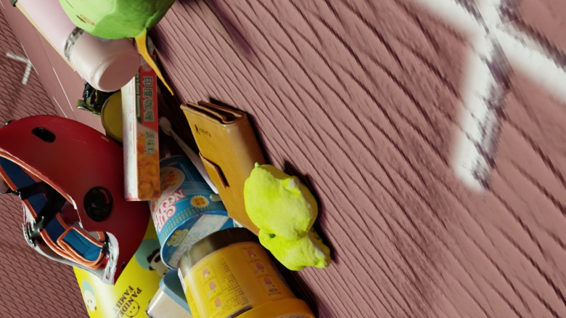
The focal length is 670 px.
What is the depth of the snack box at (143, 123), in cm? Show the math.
Edge pixels: (142, 63), (147, 201)
Physical size ≈ 15.2 cm
Size in pixels = √((147 − 142)² + (201 − 63)²) = 138 px
Distance from the camera = focal length × physical size / size in pixels = 670 × 15.2 / 138 = 73.8 cm
